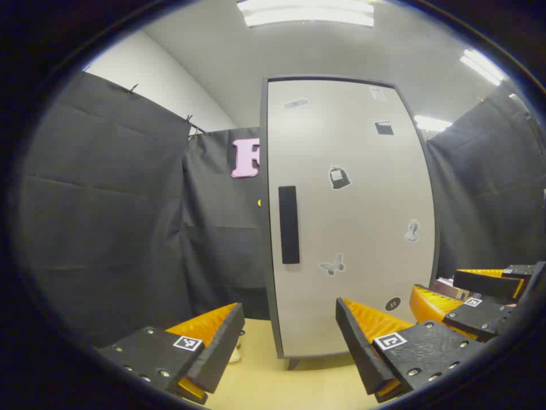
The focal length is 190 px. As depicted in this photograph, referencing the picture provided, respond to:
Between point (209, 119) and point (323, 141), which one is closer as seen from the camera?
point (323, 141)

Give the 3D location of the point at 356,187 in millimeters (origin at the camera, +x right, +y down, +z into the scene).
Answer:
(163, -40, 330)

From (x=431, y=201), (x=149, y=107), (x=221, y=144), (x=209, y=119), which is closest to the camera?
(x=431, y=201)

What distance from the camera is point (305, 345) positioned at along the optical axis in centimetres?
30.5

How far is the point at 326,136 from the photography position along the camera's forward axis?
34.6 cm

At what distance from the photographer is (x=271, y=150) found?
355mm

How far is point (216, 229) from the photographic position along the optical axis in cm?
99.1

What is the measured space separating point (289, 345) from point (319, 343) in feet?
0.238

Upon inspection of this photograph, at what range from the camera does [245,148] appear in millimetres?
1155

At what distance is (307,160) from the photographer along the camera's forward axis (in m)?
0.345

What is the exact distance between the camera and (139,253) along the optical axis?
2.312 ft

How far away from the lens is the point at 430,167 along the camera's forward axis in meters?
0.293

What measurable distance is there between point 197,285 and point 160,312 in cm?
31.6

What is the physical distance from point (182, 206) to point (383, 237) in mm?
1058

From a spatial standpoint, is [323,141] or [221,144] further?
[221,144]

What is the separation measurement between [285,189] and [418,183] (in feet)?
1.000

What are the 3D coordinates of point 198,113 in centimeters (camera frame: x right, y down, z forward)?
(-82.7, -112.2, 163.0)

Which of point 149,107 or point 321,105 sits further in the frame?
point 149,107

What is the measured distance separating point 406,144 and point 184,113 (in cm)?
181.0

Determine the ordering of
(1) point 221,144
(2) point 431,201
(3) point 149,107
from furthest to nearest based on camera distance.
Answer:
(1) point 221,144 → (3) point 149,107 → (2) point 431,201

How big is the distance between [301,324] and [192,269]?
32.79 inches

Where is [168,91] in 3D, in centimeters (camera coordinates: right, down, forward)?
(-97.6, -117.0, 114.9)

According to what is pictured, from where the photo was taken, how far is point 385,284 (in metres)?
0.304
